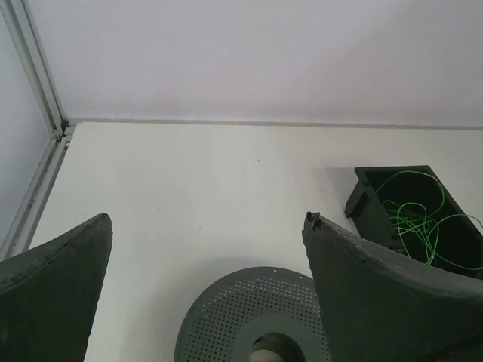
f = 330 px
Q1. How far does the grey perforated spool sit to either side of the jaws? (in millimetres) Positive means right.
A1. 56

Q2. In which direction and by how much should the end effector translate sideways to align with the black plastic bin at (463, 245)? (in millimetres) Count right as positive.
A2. 335

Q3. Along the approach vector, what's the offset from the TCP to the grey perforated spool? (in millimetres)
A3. 44

